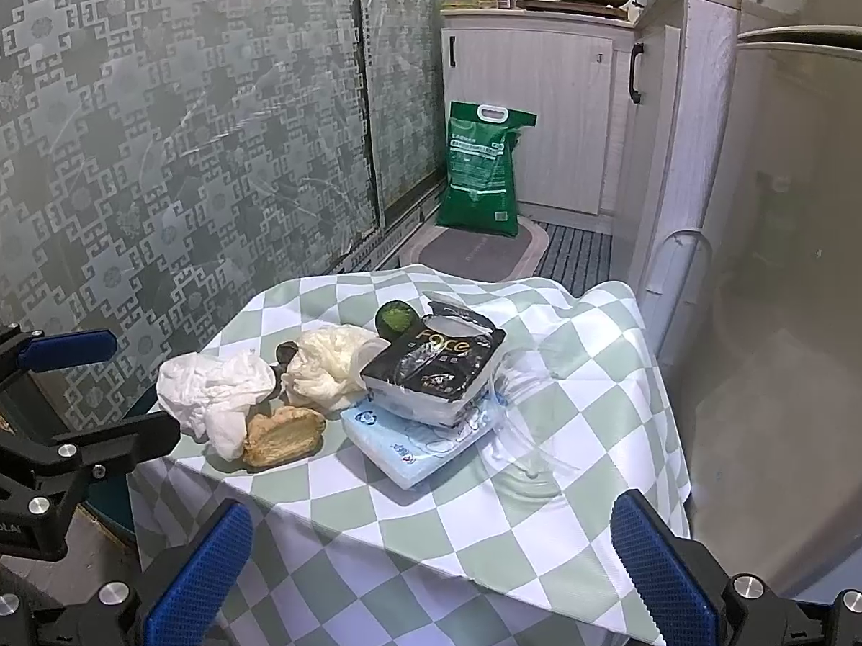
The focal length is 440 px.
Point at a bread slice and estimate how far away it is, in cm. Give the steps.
Position in the image: (289, 434)
Endpoints: (275, 411), (290, 460)
Apparent size = √((290 - 275)² + (460 - 411)²) = 51 px
True size ≈ 2.7 cm
Depth = focal length · true size / apparent size = 440 · 2.7 / 51 = 23.3 cm
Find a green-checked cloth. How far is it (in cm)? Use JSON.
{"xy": [474, 600], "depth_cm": 16.5}
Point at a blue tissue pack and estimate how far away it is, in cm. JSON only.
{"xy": [405, 450], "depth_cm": 20.4}
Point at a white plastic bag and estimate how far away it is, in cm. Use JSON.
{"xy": [209, 395], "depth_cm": 23.4}
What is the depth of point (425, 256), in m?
1.26
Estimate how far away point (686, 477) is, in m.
0.28
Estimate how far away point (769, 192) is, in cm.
23.0
